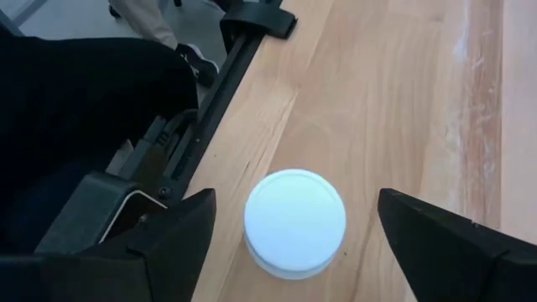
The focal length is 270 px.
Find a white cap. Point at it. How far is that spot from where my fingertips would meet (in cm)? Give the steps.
Where the fingertips would meet: pixel (296, 198), depth ~ 10.9 cm
White cap: pixel (295, 221), depth ~ 8.7 cm
Forward = object depth - fingertip depth = 8.7 - 10.9 = -2.2 cm
Right of the fingertips ~ -0.2 cm
Down from the fingertips ~ 0.4 cm
Total distance = sqrt(forward**2 + right**2 + down**2) = sqrt((-2.2)**2 + (-0.2)**2 + 0.4**2) = 2.2 cm
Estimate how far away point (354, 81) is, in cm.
20.2
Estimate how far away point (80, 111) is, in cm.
39.6
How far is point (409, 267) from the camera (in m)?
0.085
